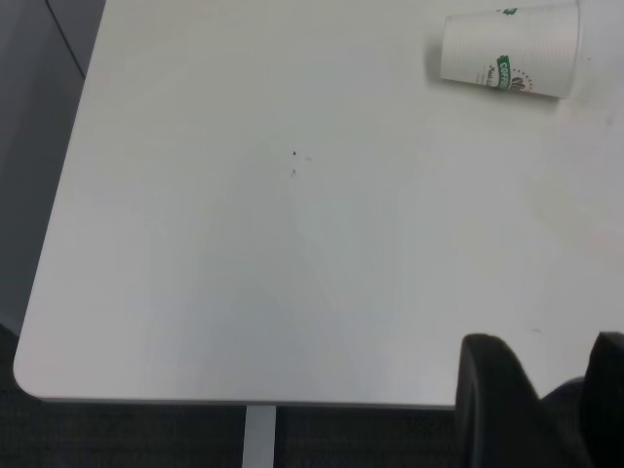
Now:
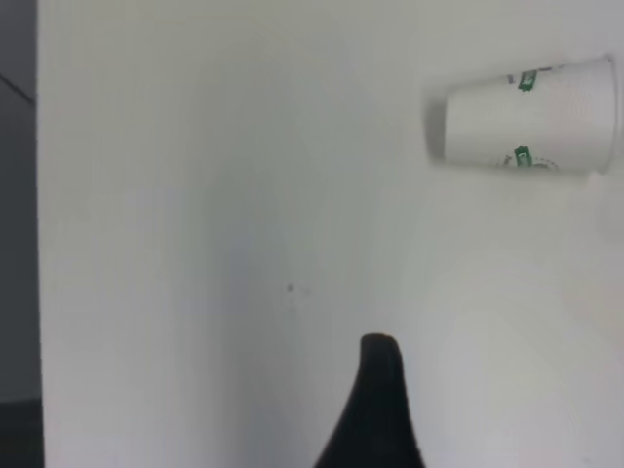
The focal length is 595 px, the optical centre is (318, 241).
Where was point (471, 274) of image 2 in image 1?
[449, 169]
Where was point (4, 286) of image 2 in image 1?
[8, 208]
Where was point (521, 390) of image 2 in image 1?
[480, 259]
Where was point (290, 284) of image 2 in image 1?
[291, 154]
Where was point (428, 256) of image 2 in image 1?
[414, 151]
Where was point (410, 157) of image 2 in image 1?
[410, 81]
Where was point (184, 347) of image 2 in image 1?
[188, 187]
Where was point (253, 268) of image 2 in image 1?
[261, 139]
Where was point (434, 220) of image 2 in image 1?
[423, 127]
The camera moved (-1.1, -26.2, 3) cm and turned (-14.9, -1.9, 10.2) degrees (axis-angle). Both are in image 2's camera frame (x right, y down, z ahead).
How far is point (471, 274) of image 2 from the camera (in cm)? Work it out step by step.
In image 1: (449, 169)
Lens distortion: small
Corrected for the turn = (449, 169) rotated by (14.9, 1.9, -10.2) degrees = (450, -24)
Disparity in y = -24 - 274 = -298 px
Pixels from centre = -24 - 241 = -265 px
Depth = (focal length * move down - pixels from centre * move ahead) / disparity = (595 * (-26.2) - (-265) * 3) / (-298) = (-15589 - (-795)) / (-298) = -14794 / (-298) = 49.6 cm
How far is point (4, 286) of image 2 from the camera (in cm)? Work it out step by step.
In image 1: (8, 208)
Lens distortion: small
Corrected for the turn = (8, 208) rotated by (14.9, 1.9, -10.2) degrees = (7, 106)
Disparity in y = 106 - 286 = -180 px
Pixels from centre = 106 - 241 = -135 px
Depth = (focal length * move down - pixels from centre * move ahead) / disparity = (595 * (-26.2) - (-135) * 3) / (-180) = (-15589 - (-405)) / (-180) = -15184 / (-180) = 84.4 cm
